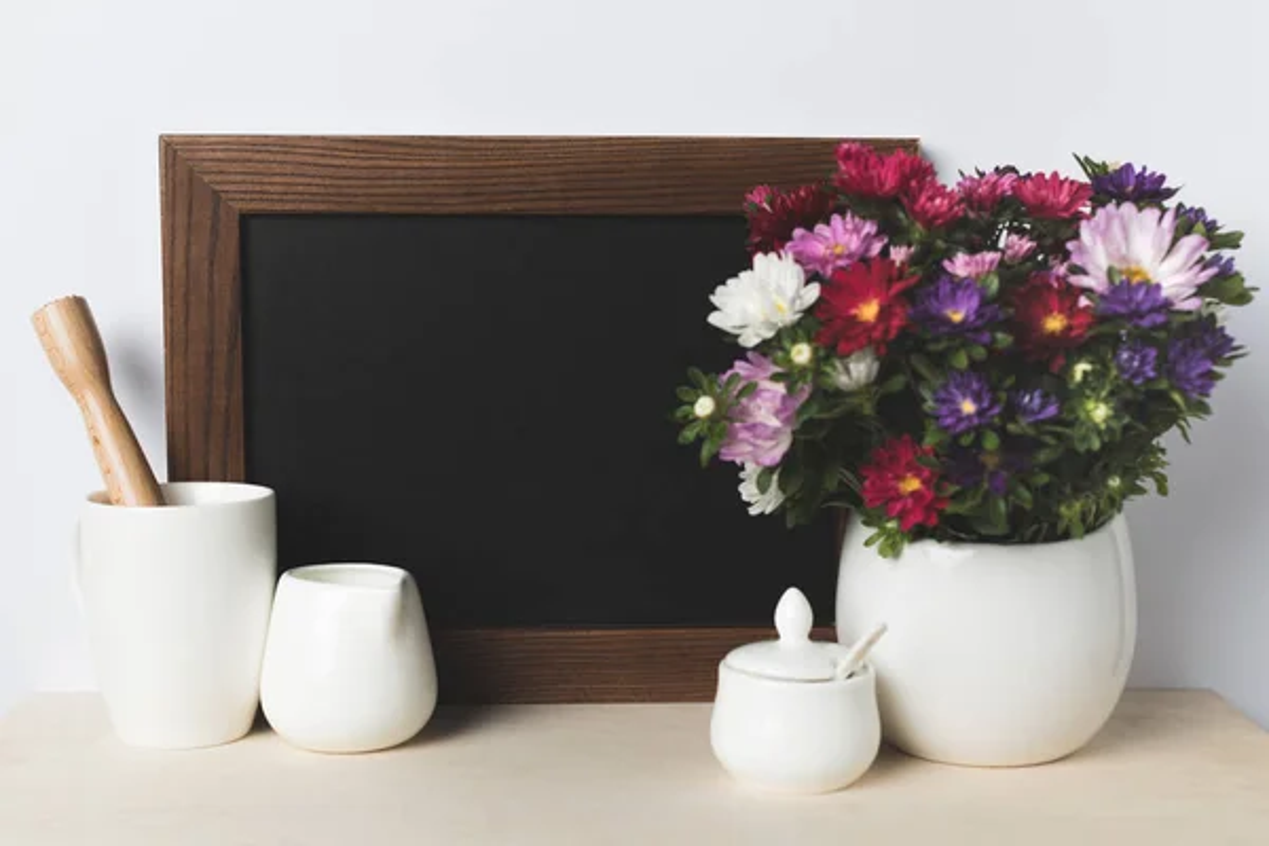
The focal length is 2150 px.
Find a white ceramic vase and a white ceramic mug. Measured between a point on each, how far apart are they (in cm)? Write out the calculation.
White ceramic vase: at (995, 641), depth ≈ 88.1 cm
White ceramic mug: at (178, 610), depth ≈ 91.4 cm
Difference in the image plane ≈ 34.1 cm
Depth difference = 91.4 − 88.1 = 3.3 cm
Total distance = √(difference in the image plane² + depth difference²) = √(34.1² + 3.3²) = 34.3 cm
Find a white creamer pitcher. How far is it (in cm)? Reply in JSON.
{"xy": [347, 658], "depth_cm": 90.4}
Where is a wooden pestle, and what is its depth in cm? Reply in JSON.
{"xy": [96, 398], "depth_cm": 95.1}
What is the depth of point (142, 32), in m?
0.988
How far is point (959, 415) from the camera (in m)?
0.843
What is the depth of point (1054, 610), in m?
0.885
